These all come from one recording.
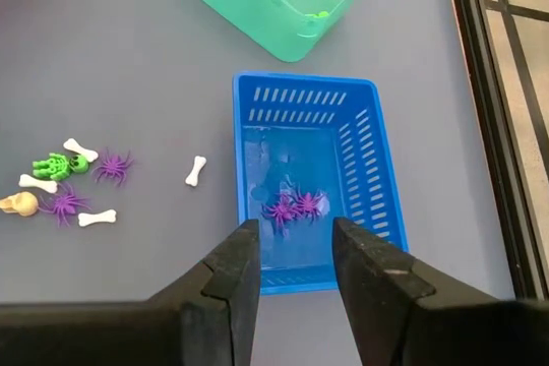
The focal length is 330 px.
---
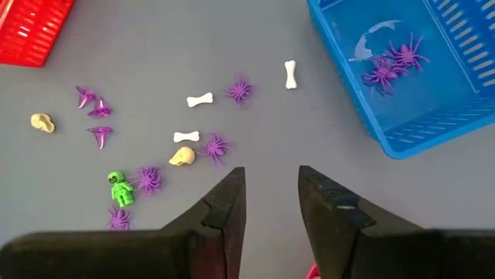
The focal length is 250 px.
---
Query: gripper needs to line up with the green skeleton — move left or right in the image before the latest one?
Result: Left.
